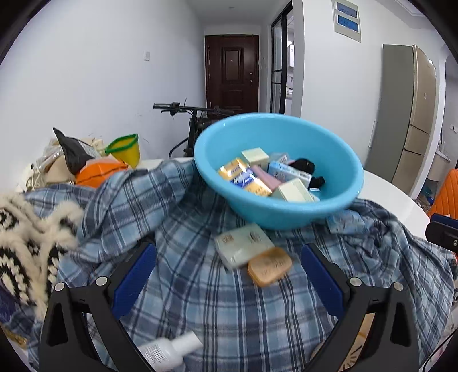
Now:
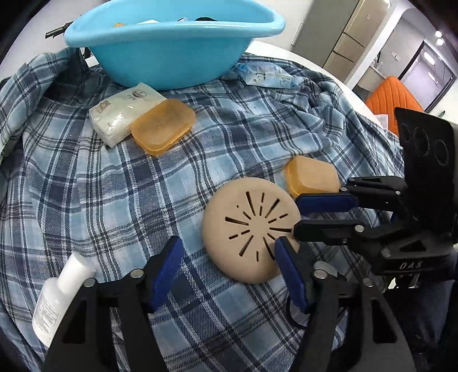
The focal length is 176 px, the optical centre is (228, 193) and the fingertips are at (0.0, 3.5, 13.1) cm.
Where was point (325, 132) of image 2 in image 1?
[381, 270]
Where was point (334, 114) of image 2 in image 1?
[391, 254]
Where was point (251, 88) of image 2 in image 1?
[333, 236]
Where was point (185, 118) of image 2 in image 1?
[284, 266]
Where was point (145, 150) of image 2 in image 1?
[254, 281]
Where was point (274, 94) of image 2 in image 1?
[349, 238]
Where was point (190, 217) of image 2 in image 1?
[276, 330]
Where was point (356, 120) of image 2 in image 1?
[409, 254]
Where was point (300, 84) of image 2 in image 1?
[370, 227]
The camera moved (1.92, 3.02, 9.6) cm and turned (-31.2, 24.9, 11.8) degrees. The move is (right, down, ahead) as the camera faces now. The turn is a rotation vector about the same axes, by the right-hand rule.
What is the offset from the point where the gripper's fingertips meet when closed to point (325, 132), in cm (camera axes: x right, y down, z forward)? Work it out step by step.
Match in image 1: (381, 270)
Lens distortion: too large to triangulate
Depth ≈ 20.8 cm
Right of the camera ≈ 13.4 cm
Down from the camera ≈ -8.5 cm
Offset = (right, down, depth) − fingertips = (13.4, -8.5, 20.8) − (0.0, 3.5, 13.1) = (13.4, -12.0, 7.7) cm
If I closed now, would that point be between the fingertips? no
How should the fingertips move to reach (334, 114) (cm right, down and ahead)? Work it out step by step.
Match in image 1: (391, 254)
Lens distortion: too large to triangulate
Depth ≈ 19.8 cm
Right of the camera ≈ 15.1 cm
Down from the camera ≈ -11.3 cm
Offset = (right, down, depth) − fingertips = (15.1, -11.3, 19.8) − (0.0, 3.5, 13.1) = (15.1, -14.8, 6.7) cm
If I closed now, would that point be between the fingertips? no
